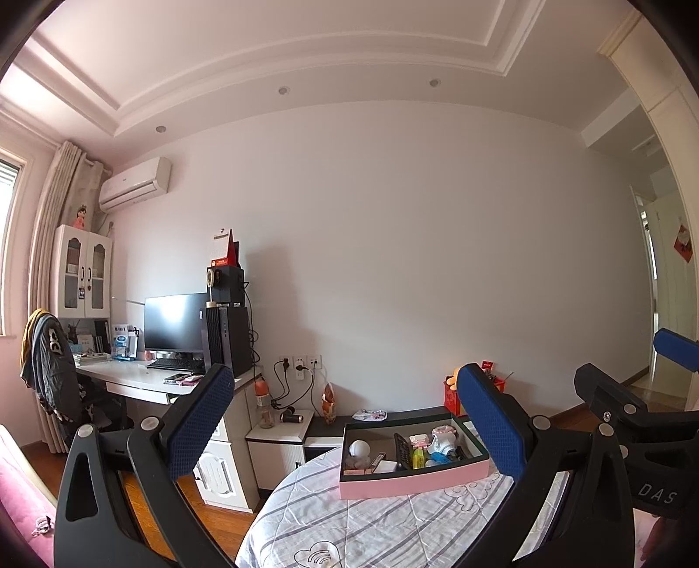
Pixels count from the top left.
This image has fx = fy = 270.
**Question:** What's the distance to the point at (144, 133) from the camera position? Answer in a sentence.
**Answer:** The point at (144, 133) sits about 1.55 m away.

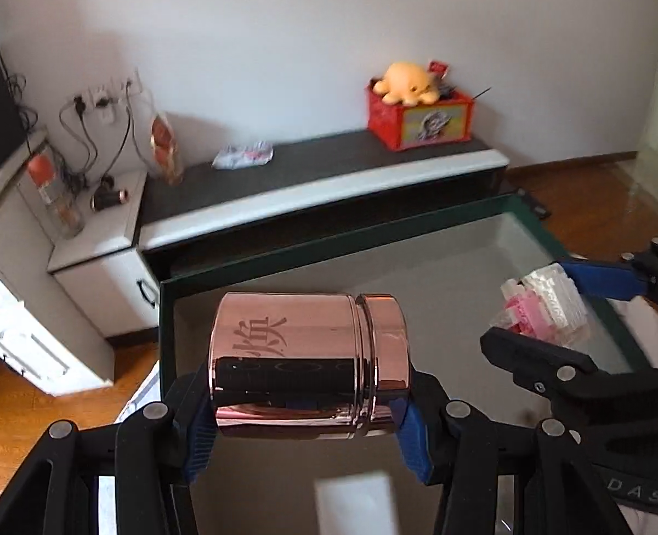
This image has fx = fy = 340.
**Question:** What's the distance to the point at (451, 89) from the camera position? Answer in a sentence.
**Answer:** The point at (451, 89) sits about 1.05 m away.

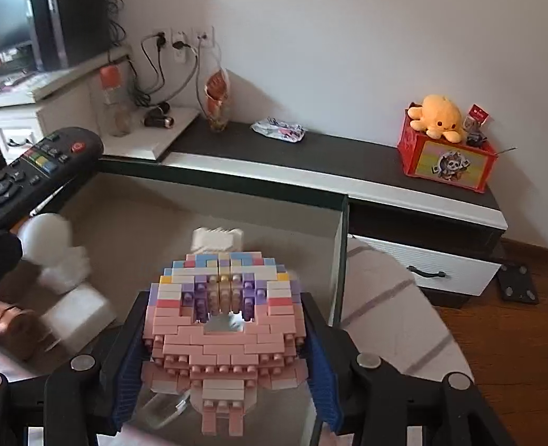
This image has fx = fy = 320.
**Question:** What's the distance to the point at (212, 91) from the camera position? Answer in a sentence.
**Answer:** The point at (212, 91) sits about 1.08 m away.

